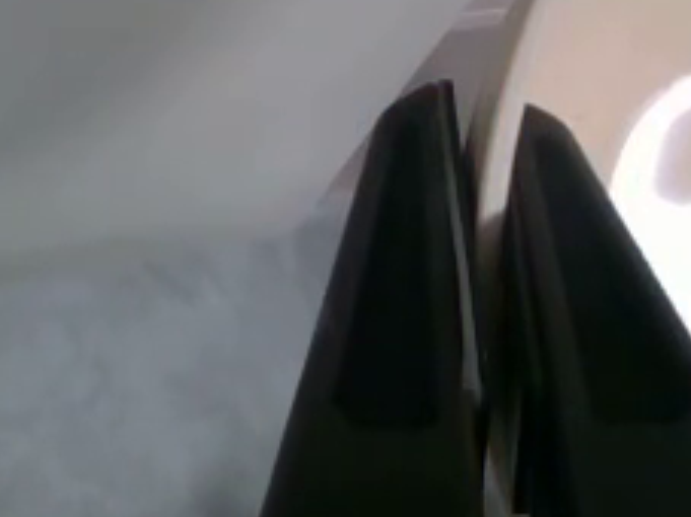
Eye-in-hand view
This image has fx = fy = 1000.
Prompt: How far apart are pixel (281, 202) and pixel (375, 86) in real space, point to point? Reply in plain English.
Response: The distance of pixel (281, 202) from pixel (375, 86) is about 17.9 cm.

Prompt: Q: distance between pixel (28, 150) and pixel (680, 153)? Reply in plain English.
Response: The estimated distance from pixel (680, 153) to pixel (28, 150) is 31.6 cm.

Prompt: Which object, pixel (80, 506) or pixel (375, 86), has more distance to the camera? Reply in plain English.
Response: When pixel (80, 506) and pixel (375, 86) are compared by camera distance, the farther is pixel (80, 506).

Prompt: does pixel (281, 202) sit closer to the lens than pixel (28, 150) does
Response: Nope

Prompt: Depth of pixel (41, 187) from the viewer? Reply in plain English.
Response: Seen from the camera, pixel (41, 187) lies at a depth of 46.4 cm.

